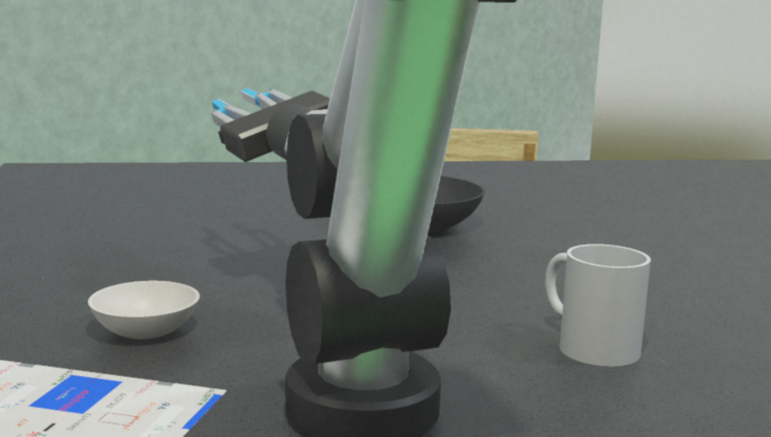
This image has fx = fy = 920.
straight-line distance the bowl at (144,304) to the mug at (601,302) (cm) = 43.0
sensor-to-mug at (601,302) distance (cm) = 79.9
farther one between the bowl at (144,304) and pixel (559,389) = bowl at (144,304)
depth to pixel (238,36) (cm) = 402.5
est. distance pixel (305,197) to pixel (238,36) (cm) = 337.3
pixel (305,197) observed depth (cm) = 79.1
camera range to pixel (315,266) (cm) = 63.6
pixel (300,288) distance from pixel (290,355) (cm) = 16.1
